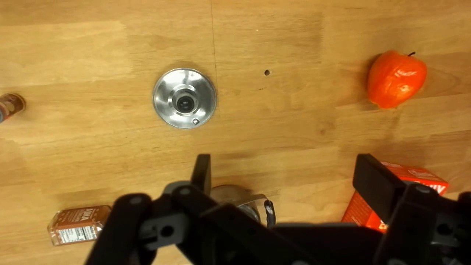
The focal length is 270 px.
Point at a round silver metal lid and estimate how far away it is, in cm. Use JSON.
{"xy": [184, 95], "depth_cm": 38.5}
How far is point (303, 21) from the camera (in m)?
0.393
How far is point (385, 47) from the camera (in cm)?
42.9
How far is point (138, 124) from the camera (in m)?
0.416
